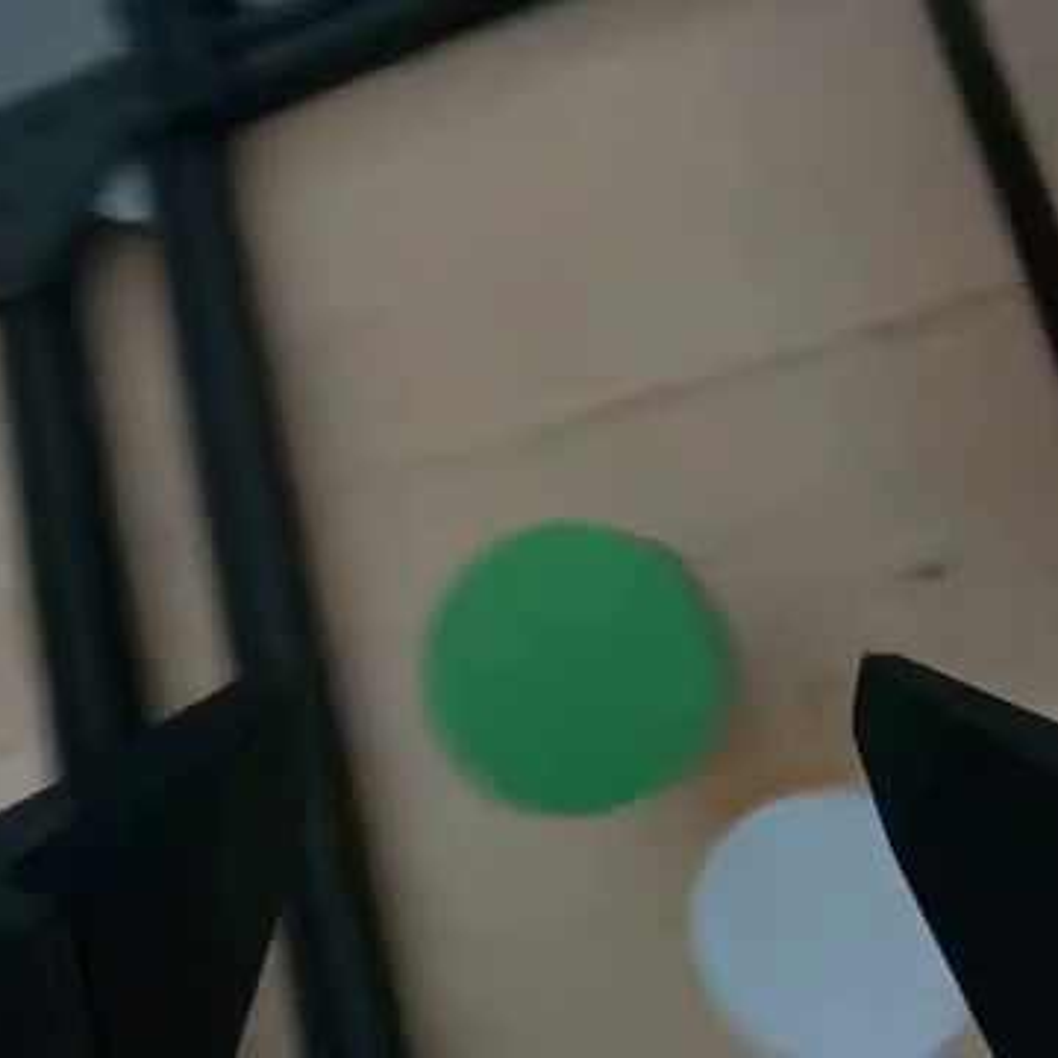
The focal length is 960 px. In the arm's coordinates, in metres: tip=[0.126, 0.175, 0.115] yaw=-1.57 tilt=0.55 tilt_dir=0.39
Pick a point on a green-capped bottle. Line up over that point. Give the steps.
Green-capped bottle: pixel (580, 668)
Where the gripper would land: (622, 701)
Gap right in the picture ≈ -0.006 m
Gap up in the picture ≈ 0.005 m
Picture right, in the arm's axes = (cos(yaw), sin(yaw)) = (cos(-1.57), sin(-1.57)) = (0.001, -1.000)
Picture up, in the arm's axes = (-sin(yaw), cos(yaw)) = (1.000, 0.001)
Move = gap right * picture right + gap up * picture up = -0.006 * (0.001, -1.000) + 0.005 * (1.000, 0.001) = (0.005, 0.006) m
New position = tip + move = (0.126, 0.175) + (0.005, 0.006) = (0.131, 0.181) m
Distance to move = sqrt(0.005^2 + 0.006^2) = 0.008 m
Lined up before the move (within 0.02 m)? 0.008 < 0.02, so yes
